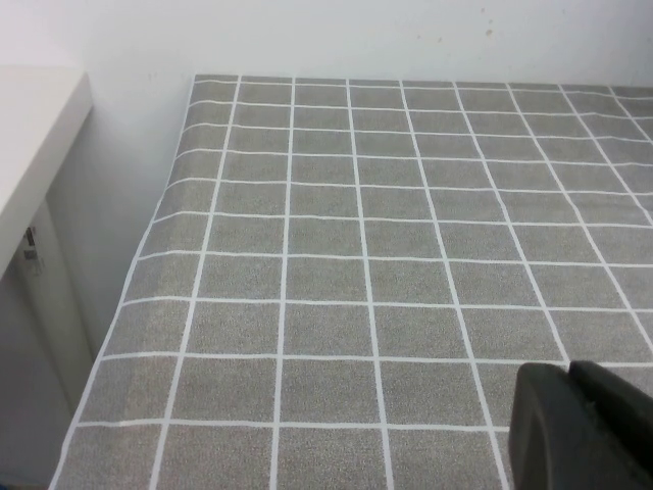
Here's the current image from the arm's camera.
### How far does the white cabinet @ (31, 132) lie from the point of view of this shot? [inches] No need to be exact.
18

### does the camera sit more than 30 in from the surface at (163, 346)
No.

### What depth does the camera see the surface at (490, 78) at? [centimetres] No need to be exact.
62

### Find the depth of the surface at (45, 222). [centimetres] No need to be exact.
55

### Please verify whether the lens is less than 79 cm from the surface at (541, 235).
Yes.

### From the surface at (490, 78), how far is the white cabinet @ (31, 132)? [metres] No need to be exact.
0.42

